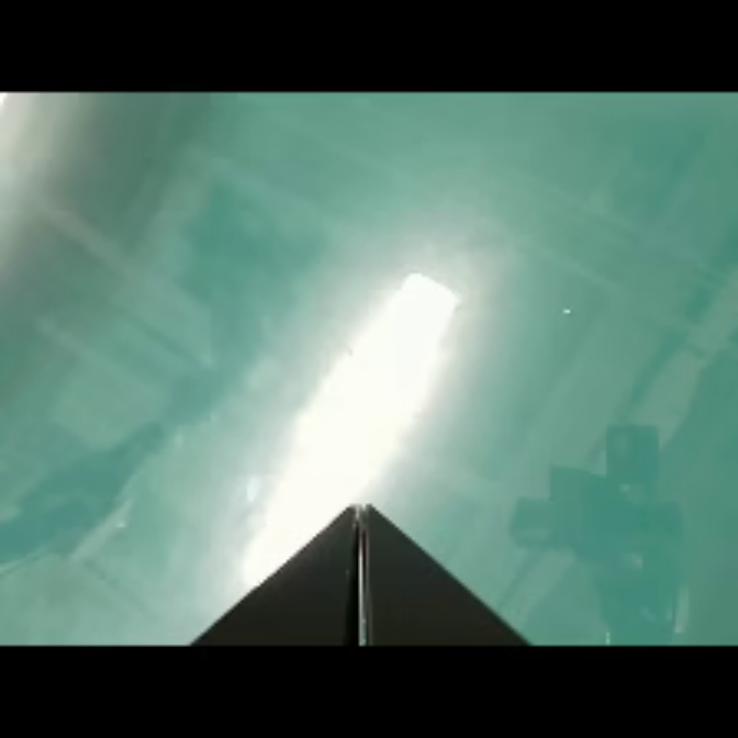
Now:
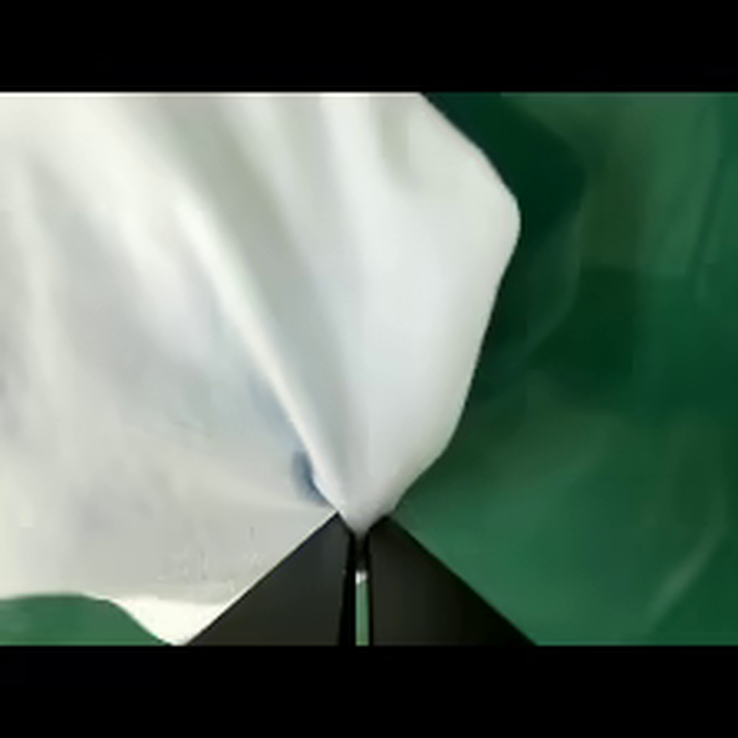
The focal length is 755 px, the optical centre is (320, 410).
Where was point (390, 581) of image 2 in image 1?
on the gripper
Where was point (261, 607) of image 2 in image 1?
on the gripper
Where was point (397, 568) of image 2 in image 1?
on the gripper
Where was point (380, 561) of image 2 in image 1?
on the gripper
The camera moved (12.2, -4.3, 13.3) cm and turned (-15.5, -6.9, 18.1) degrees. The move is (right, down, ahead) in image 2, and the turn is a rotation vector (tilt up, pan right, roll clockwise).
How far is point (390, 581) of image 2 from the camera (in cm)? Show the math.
Same point in image 1: it moves with the camera, so can't triangulate
Estimated depth ≈ 12.7 cm
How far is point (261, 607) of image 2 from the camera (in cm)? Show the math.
Same point in image 1: it moves with the camera, so can't triangulate
Estimated depth ≈ 11.4 cm
